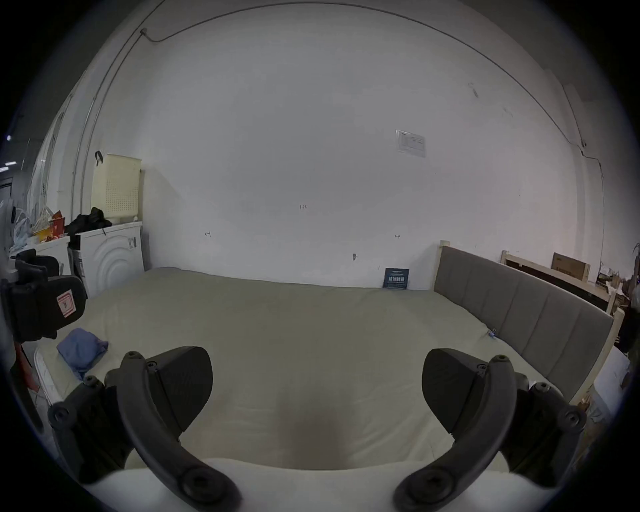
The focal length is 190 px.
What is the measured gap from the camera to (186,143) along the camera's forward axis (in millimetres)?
972

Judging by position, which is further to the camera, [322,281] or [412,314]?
[322,281]

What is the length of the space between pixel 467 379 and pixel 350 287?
1109 millimetres

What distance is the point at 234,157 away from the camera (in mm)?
1020

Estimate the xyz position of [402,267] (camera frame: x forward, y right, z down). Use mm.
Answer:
(1195, 552, 74)

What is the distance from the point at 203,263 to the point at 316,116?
48.52 inches

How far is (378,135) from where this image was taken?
1008 mm

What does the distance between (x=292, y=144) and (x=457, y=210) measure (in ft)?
4.00

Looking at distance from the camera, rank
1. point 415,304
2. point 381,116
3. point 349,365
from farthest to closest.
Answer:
1. point 381,116
2. point 415,304
3. point 349,365

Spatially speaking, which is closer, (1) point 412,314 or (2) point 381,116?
(1) point 412,314

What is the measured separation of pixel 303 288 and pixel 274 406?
750mm

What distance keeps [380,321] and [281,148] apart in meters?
1.09

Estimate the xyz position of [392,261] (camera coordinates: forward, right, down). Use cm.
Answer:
(118.5, 47.2, 3.0)

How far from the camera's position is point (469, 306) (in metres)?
0.74

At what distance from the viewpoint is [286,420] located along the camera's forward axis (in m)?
0.31

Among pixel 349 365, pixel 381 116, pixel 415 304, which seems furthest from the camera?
pixel 381 116

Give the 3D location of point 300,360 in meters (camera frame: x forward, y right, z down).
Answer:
(0.504, -0.059, 0.308)

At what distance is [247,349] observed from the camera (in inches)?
20.44

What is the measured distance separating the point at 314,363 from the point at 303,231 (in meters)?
0.79

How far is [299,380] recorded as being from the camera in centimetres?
43.1

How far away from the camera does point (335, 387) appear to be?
1.357 feet

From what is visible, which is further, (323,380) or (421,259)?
(421,259)

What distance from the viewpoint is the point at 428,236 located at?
1154 mm
